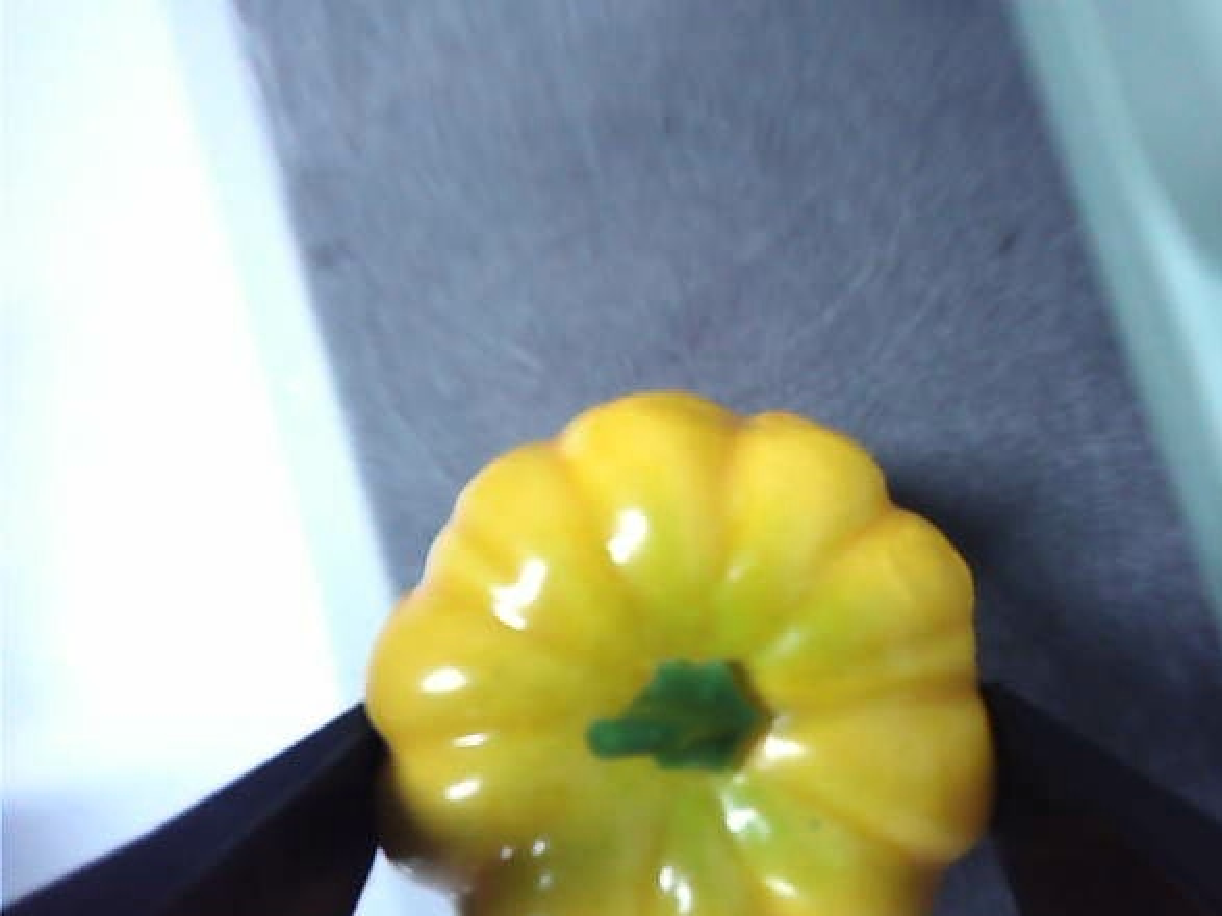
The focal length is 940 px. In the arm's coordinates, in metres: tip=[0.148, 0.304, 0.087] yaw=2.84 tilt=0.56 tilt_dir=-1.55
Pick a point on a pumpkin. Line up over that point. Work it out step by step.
Pumpkin: pixel (688, 688)
Where the gripper would land: (690, 722)
Gap right in the image: about 0.005 m
Gap up in the image: about 0.006 m
Image right, in the arm's axes = (cos(yaw), sin(yaw)) = (cos(2.84), sin(2.84)) = (-0.955, 0.297)
Image up, in the arm's axes = (-sin(yaw), cos(yaw)) = (-0.297, -0.955)
Move = gap right * image right + gap up * image up = 0.005 * (-0.955, 0.297) + 0.006 * (-0.297, -0.955) = (-0.007, -0.004) m
New position = tip + move = (0.148, 0.304) + (-0.007, -0.004) = (0.141, 0.300) m
Length of the move = sqrt((-0.007)^2 + (-0.004)^2) = 0.008 m
Lined up before the move (within 0.02 m)? 0.008 < 0.02, so yes
